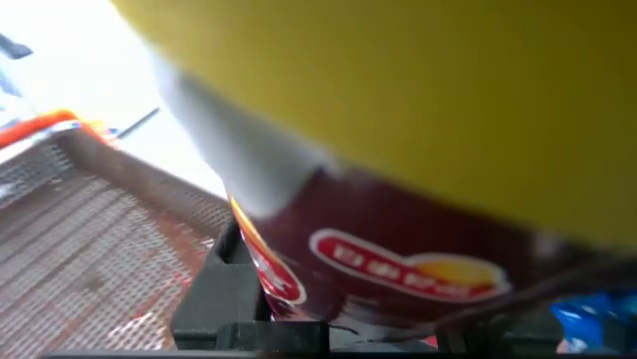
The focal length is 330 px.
[request] Looking at this photo, what's the depth of point (85, 331)?
[reply] Approx. 38.2 cm
[request] Depth comparison between point (97, 151) and point (208, 196): which is farther?
[reply] Point (97, 151)
[request] How far is the cart at pixel (81, 248) from where the picture was taken?
[reply] Approx. 44.9 cm
[request] What's the depth of point (86, 127) in this frame?
[reply] Approx. 49.8 cm
[request] Quick one: point (232, 312) or point (197, 189), which is farther out from the camera?
[reply] Point (197, 189)
[request] what depth is point (70, 174) at
[reply] Approx. 51.3 cm
[request] What's the distance between the cart at pixel (81, 248) and point (197, 189)?
[reply] Approx. 19.0 cm
